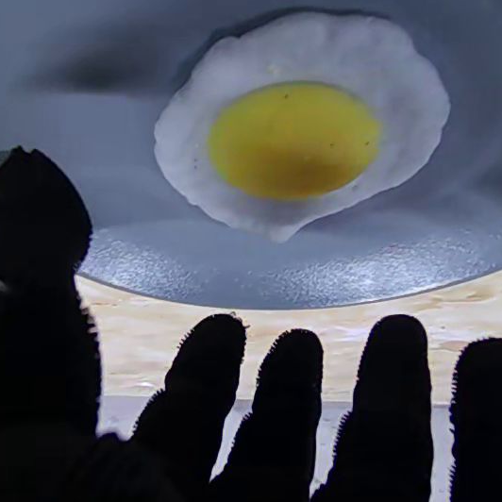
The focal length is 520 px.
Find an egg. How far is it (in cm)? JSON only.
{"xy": [298, 126], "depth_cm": 13.2}
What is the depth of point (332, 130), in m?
0.13
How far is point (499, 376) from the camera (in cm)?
12.1
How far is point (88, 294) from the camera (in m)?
0.28
